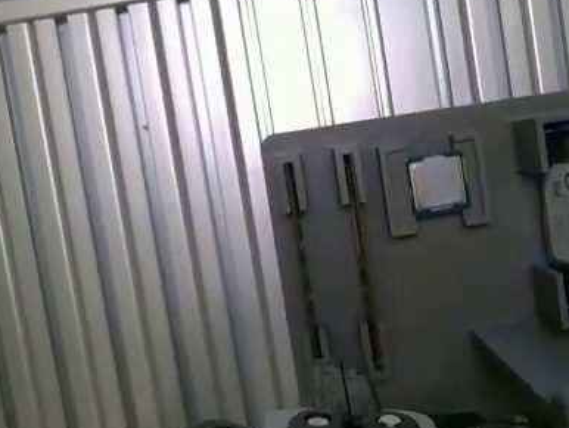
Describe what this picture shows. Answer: A grey board holding a square silvery chip and two long dark strips in holders sits on a shiny ribbed surface, with part of a gripper at the bottom edge.
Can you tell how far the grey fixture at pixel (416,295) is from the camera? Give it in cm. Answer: 37.3
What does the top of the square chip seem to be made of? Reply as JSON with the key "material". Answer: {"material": "metal"}
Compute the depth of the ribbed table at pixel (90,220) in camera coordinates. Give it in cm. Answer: 38.1
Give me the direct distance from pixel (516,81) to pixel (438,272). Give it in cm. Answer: 13.2
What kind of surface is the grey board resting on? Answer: a ribbed, light-coloured surface
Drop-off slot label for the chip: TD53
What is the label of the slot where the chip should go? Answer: TD53
